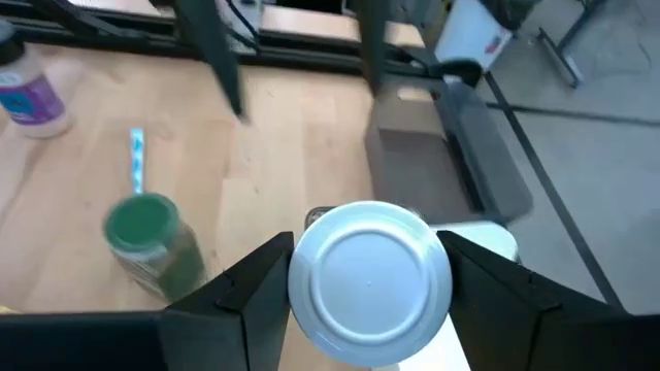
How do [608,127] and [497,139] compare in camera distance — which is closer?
[497,139]

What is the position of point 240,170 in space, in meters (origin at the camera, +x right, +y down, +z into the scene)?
(-0.105, -0.020, 0.385)

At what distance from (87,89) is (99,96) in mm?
21

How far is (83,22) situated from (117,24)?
0.05 metres

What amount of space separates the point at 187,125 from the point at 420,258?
15.48 inches

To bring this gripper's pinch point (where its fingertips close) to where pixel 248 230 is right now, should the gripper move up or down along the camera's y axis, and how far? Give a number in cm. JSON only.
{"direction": "down", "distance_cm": 2.5}

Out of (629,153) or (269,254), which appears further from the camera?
(629,153)

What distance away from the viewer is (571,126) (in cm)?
208.3

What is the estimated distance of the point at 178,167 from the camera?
0.37 m

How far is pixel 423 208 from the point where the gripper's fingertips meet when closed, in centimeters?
30.2

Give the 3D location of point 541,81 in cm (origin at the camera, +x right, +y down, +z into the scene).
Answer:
(147.7, -74.5, 232.7)

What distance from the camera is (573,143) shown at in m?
1.98

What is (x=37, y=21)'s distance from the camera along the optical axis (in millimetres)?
448

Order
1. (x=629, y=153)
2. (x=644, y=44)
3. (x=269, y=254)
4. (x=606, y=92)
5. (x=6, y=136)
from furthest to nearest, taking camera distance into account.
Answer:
(x=644, y=44), (x=606, y=92), (x=629, y=153), (x=6, y=136), (x=269, y=254)

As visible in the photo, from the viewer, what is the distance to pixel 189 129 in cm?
40.7

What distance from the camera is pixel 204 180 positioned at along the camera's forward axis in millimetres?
368

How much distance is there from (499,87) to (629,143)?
33.98 inches

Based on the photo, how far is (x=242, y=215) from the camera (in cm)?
35.2

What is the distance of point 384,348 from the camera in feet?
0.28

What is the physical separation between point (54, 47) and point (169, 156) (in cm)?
25.4

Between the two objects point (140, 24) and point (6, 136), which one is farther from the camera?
point (140, 24)

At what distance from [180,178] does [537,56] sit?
2965 millimetres

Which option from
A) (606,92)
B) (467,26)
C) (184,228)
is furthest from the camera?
(606,92)

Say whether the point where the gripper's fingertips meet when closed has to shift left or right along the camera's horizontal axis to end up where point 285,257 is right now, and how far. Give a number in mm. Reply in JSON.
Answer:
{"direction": "left", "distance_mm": 23}

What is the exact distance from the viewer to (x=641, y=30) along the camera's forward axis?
3122 mm

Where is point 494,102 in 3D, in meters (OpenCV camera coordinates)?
(1.022, -0.536, 2.087)

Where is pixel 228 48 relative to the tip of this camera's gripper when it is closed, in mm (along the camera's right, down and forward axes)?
(-48, -68, 10)
